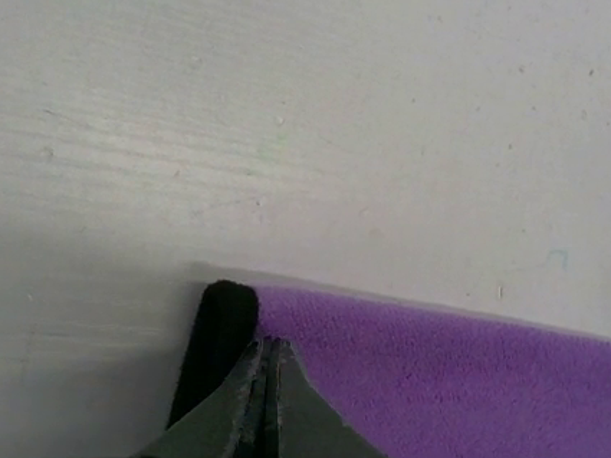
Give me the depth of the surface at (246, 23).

About 16.5 cm

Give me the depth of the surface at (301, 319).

About 17.2 cm

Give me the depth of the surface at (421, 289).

About 19.9 cm

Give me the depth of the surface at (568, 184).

About 23.8 cm

